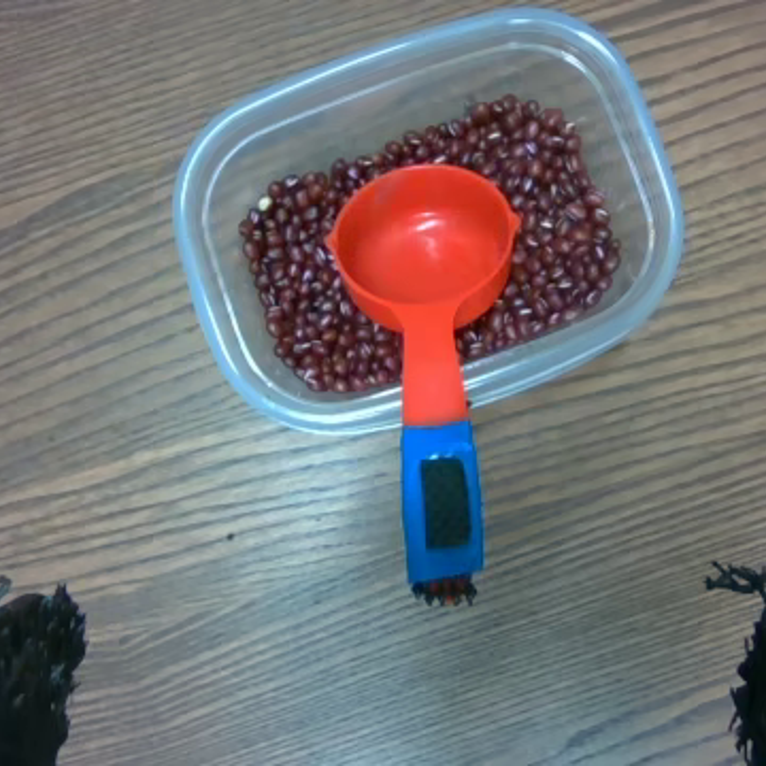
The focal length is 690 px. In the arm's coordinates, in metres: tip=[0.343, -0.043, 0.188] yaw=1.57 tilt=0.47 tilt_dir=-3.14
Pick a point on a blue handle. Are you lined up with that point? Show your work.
Blue handle: pixel (441, 498)
Going straight down, the gripper lands at: (422, 516)
Error right in the image: about 0.005 m
Error up in the image: about 0.005 m
Image right, in the arm's axes = (cos(yaw), sin(yaw)) = (cos(1.57), sin(1.57)) = (0.001, 1.000)
Image up, in the arm's axes = (-sin(yaw), cos(yaw)) = (-1.000, 0.001)
Move = error right * image right + error up * image up = 0.005 * (0.001, 1.000) + 0.005 * (-1.000, 0.001) = (-0.005, 0.005) m
Goal = tip + move = (0.343, -0.043) + (-0.005, 0.005) = (0.338, -0.038) m
Length of the move = sqrt((-0.005)^2 + 0.005^2) = 0.007 m
Lined up (within 0.02 m)? 0.007 < 0.02, so yes
